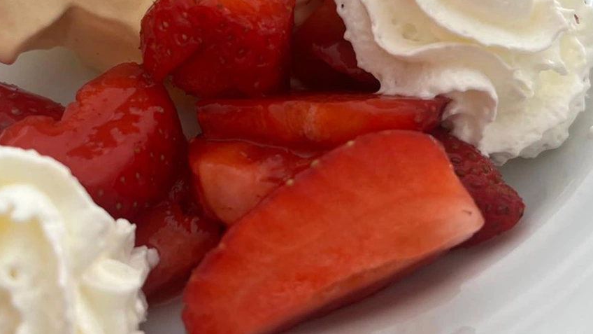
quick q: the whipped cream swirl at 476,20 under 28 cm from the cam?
yes
